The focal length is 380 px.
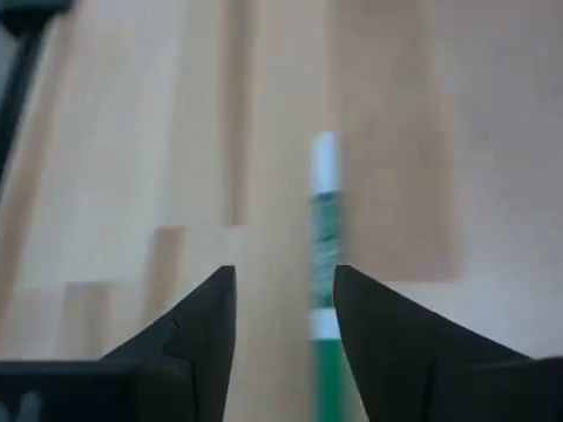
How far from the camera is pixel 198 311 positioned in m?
0.075

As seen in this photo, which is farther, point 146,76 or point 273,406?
point 146,76

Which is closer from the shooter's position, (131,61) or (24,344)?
(24,344)

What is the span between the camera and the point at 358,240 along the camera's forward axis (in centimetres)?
16.6

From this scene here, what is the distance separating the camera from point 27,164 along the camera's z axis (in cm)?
20.3

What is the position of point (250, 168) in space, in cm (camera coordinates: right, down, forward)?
(-1.5, -2.1, 18.4)

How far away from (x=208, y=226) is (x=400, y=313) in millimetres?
116

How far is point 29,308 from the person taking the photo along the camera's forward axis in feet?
0.564

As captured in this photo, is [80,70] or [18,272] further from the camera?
[80,70]

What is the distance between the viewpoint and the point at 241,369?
5.99 inches

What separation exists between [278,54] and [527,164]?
129 mm

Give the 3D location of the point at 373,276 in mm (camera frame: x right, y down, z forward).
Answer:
(37, 27, 160)

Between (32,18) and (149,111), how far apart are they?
130 millimetres

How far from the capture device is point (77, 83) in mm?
219

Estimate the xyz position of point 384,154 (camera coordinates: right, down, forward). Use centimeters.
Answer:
(4.6, -2.6, 17.8)

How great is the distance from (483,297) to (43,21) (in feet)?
0.991

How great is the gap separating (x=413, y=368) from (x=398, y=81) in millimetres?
158

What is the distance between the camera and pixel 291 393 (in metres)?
0.147

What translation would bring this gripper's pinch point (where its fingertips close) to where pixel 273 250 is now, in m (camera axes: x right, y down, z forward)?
(-0.005, -0.002, 0.059)

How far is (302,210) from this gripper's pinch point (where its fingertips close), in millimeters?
67

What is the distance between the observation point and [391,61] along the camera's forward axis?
7.71 inches

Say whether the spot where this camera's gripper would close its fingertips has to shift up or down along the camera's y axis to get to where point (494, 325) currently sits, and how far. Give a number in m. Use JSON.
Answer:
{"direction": "down", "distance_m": 0.023}

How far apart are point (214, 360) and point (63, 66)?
0.758 ft

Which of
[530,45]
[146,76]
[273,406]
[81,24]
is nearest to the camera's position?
[273,406]

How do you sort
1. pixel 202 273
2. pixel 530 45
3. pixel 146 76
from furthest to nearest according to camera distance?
pixel 146 76
pixel 530 45
pixel 202 273

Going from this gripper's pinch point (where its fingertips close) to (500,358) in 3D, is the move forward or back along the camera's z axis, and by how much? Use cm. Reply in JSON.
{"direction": "back", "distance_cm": 5.0}

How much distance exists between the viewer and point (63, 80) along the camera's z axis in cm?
22.2
